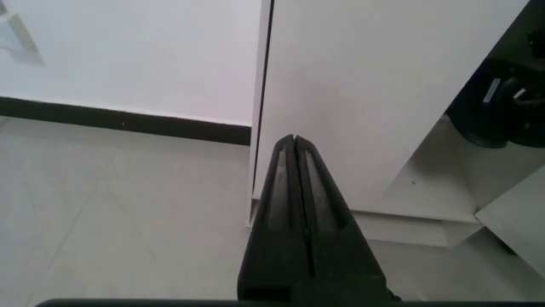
(1) How far from the camera would you say pixel column 404, row 236 is in mm? Digits only.
Solution: 554
(2) How do pixel column 31, row 216 and pixel column 485, row 23 compare, which is closer to the camera?
Solution: pixel column 485, row 23
(3) How far does pixel column 421, row 261 lie from the point of view of this shot in mm? Digits only.
Solution: 540
(4) So how far is pixel column 155, row 230 from pixel column 78, row 227 in mm? Digits only.
Solution: 137
(5) If I'm looking through this camera, how far away is pixel column 236, row 119 in mm? Digits only.
Solution: 599
(6) Need depth of pixel column 155, row 230 from the camera. Give it in mm. Digits only.
Solution: 508
(7) Range to pixel column 78, row 227 in mm? Digits only.
Solution: 498
